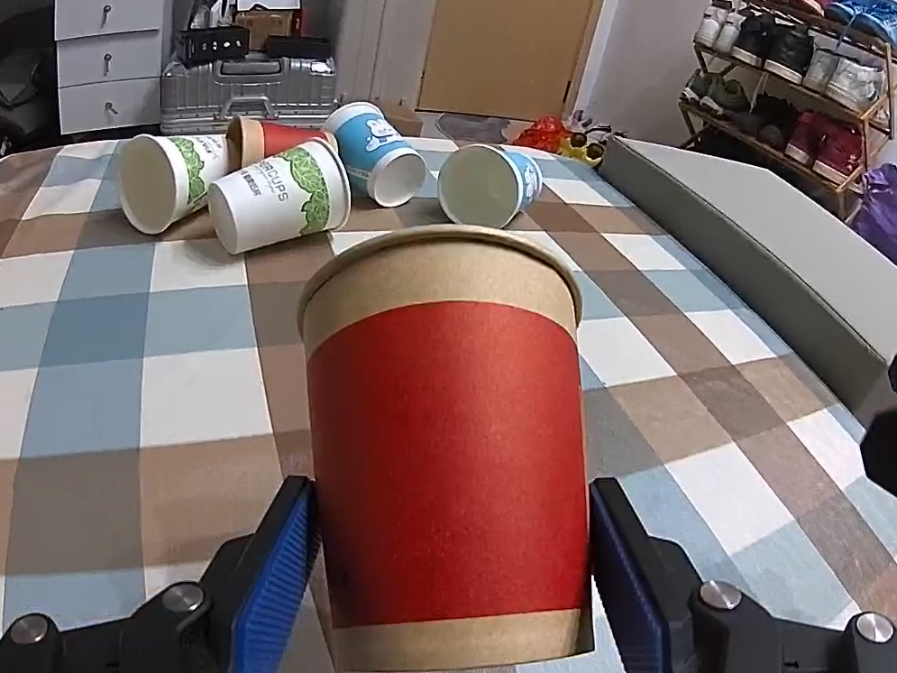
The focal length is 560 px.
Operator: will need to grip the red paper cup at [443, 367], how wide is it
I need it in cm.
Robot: ~5cm
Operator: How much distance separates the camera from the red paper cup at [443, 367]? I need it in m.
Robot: ~0.10m
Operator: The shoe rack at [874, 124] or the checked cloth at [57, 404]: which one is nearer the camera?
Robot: the checked cloth
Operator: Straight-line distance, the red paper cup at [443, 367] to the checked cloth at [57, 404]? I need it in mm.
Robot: ~228mm
